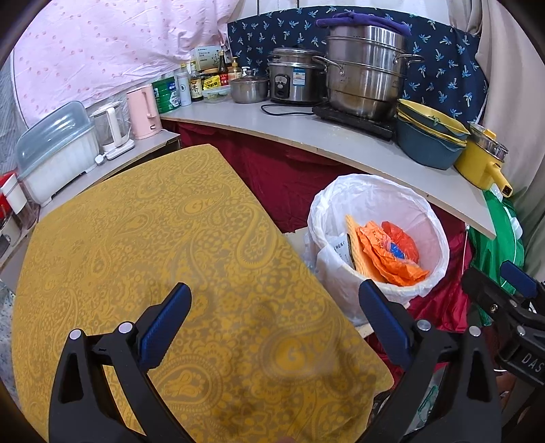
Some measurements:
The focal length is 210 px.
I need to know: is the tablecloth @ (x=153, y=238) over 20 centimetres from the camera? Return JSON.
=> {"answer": true}
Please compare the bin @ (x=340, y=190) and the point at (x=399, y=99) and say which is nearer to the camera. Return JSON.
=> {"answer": "bin @ (x=340, y=190)"}
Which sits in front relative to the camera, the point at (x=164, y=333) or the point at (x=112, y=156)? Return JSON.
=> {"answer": "point at (x=164, y=333)"}
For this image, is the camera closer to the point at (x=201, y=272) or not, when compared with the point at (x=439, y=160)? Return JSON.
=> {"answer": true}
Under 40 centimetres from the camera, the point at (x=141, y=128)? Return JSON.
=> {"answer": false}
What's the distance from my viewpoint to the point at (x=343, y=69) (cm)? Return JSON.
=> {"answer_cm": 47.4}
